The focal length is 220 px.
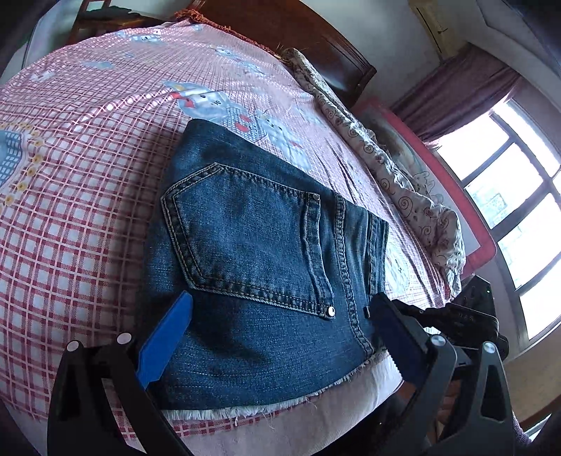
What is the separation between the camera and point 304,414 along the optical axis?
123mm

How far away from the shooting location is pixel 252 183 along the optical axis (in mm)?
167

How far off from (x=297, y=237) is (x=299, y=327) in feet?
0.23

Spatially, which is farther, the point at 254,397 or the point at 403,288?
the point at 403,288

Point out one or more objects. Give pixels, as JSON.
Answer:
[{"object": "checked bed sheet", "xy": [70, 217]}]

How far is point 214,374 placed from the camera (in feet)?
0.29

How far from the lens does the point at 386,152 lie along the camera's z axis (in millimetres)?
1422

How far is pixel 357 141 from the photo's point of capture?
0.82 metres

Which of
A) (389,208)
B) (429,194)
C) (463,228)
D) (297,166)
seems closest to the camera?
(297,166)

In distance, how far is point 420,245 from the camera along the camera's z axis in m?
0.68

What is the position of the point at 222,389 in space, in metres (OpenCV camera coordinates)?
(-0.030, 0.079, 0.087)

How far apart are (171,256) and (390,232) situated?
1.714ft

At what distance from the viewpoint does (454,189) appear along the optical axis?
3.468ft

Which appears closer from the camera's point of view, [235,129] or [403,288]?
[235,129]

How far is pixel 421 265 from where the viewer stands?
559mm

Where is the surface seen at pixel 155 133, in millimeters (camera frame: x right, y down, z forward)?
(-126, -103, 174)

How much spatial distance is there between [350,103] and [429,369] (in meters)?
2.37

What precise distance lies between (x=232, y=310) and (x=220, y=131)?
157 millimetres
